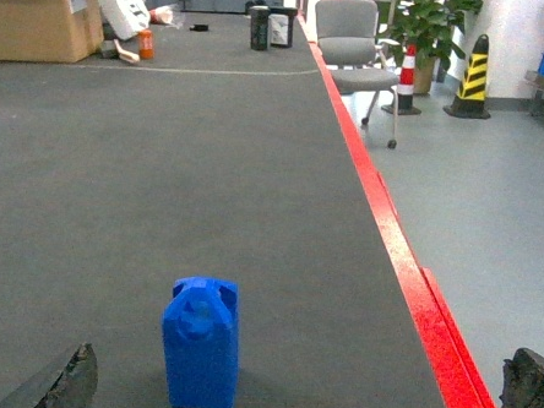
(1) whether the point at (531, 360) is farther from the viewer than the point at (82, 273)
Solution: No.
(2) What distance is the point at (255, 90) from the camera at?
Solution: Estimated at 1250 mm.
(3) Does the gap between the lens and the point at (41, 353) exceed 180 mm?
Solution: Yes.
(4) How far does the camera sit from the point at (292, 371)?
Solution: I'd estimate 380 mm.
